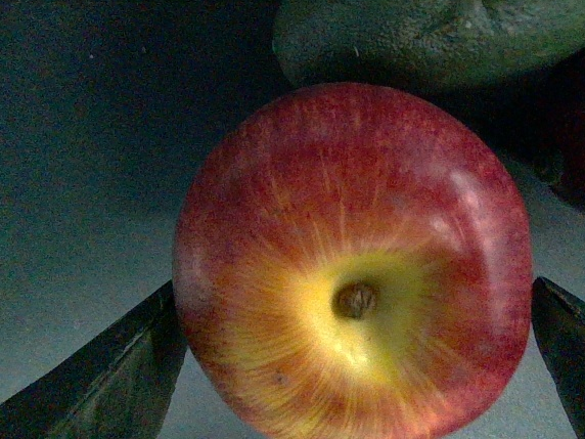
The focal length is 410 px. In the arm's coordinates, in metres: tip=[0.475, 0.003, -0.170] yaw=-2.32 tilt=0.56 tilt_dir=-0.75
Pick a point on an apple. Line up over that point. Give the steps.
Apple: pixel (353, 267)
Where the gripper would land: (359, 289)
Offset right in the image ≈ -0.004 m
Offset up in the image ≈ 0.010 m
Image right, in the arm's axes = (cos(yaw), sin(yaw)) = (cos(-2.32), sin(-2.32)) = (-0.681, -0.732)
Image up, in the arm's axes = (-sin(yaw), cos(yaw)) = (0.732, -0.681)
Move = offset right × image right + offset up × image up = -0.004 × (-0.681, -0.732) + 0.010 × (0.732, -0.681) = (0.010, -0.004) m
New position = tip + move = (0.475, 0.003) + (0.010, -0.004) = (0.485, -0.001) m
Distance to move = √(0.010² + (-0.004)²) = 0.011 m
Lined up before moving (within 0.02 m)? 0.011 < 0.02, so yes
